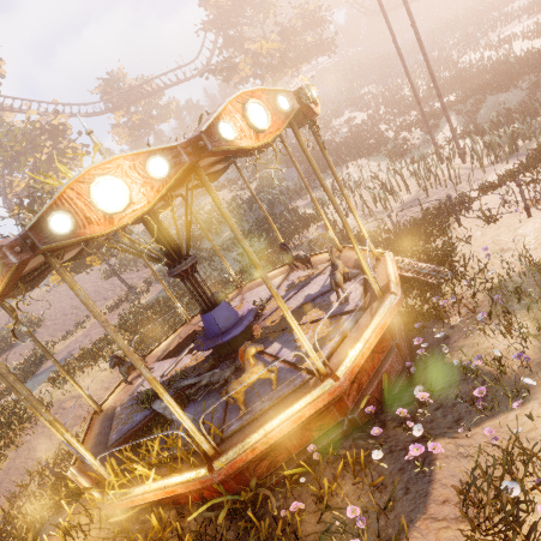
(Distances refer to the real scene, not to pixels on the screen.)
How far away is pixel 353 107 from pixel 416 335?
1371 inches

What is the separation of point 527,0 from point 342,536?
170 ft

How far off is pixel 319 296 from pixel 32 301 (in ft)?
113

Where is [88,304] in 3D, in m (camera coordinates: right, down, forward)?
(-2.09, 0.40, 4.57)

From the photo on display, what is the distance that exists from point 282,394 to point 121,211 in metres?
3.49

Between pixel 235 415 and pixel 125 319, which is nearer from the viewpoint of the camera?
pixel 235 415

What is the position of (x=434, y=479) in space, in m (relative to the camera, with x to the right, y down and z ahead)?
(2.08, 2.63, 4.53)

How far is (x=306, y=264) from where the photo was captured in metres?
10.1

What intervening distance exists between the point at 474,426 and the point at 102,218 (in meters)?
5.61

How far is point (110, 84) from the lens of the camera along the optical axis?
51.7 meters

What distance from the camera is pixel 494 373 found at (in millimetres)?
6013

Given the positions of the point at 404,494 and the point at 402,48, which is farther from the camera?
the point at 402,48

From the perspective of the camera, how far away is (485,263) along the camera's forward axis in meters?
8.82

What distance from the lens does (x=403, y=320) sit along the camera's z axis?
8740 mm

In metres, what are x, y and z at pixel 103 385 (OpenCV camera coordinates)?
(-5.61, 3.95, 13.20)

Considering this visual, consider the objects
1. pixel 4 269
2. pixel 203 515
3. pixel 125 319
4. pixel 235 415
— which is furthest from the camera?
pixel 125 319

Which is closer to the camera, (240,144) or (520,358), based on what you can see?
(240,144)

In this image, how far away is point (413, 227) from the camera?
1262 centimetres

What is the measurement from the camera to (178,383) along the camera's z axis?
8.58 metres

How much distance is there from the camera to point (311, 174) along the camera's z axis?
87.8ft

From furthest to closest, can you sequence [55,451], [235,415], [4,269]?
[55,451] > [235,415] > [4,269]

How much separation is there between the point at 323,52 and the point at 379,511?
1446 inches

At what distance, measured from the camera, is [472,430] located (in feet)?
16.8
